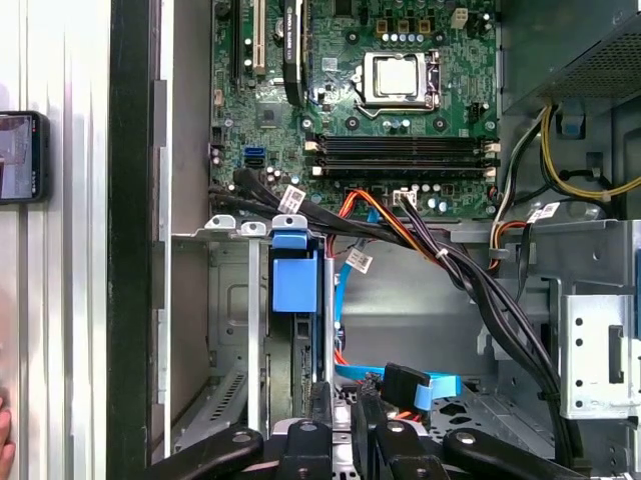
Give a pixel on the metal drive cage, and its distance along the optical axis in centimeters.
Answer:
(232, 300), 34.7 centimeters

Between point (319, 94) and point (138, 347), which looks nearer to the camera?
point (138, 347)

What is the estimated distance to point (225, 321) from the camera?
0.346m

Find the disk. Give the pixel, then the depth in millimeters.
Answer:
(295,285), 194 millimeters

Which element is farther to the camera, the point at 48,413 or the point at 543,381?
the point at 48,413

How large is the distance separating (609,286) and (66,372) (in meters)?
0.416

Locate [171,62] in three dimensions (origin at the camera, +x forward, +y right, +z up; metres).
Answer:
(0.184, -0.070, 0.085)

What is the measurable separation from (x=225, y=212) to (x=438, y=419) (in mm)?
228

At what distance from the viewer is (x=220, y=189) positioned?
0.981 feet

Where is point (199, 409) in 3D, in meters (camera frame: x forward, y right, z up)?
(0.258, -0.079, -0.108)

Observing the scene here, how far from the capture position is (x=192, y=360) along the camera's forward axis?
0.285 metres

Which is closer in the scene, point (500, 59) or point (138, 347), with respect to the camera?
point (138, 347)

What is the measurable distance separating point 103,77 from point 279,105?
16.4cm

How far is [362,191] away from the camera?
303mm

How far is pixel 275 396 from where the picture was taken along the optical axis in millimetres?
198

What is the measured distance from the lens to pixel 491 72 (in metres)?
0.338

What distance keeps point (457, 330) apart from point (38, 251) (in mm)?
380

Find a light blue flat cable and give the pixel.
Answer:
(445, 386)

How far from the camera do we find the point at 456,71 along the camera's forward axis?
0.337 meters

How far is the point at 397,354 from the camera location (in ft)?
1.150
